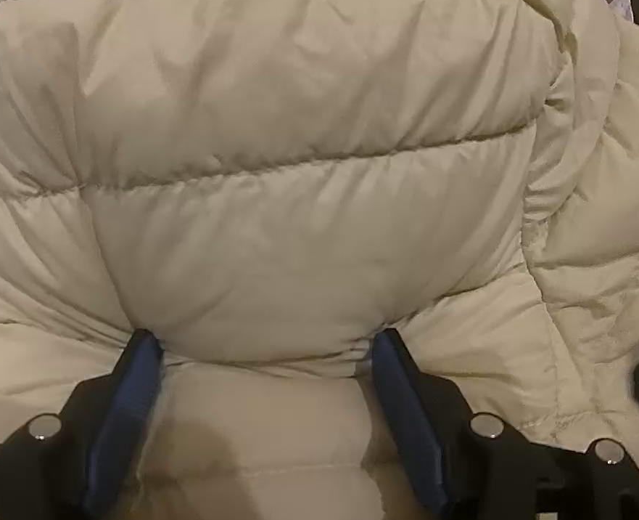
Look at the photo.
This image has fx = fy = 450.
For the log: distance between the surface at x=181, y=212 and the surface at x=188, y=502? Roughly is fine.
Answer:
7cm
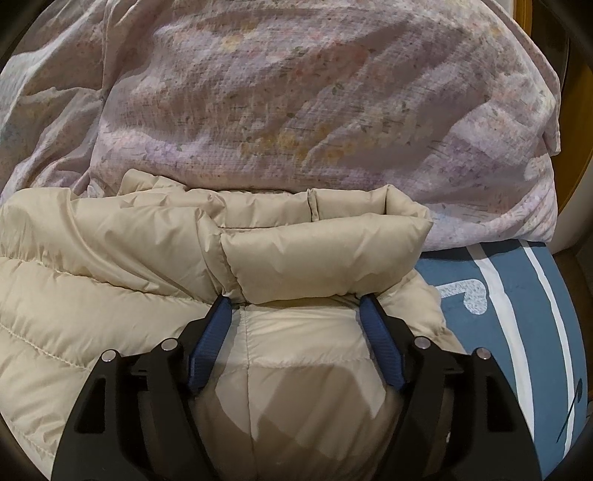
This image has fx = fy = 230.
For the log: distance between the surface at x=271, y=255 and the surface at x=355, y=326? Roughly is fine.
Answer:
5cm
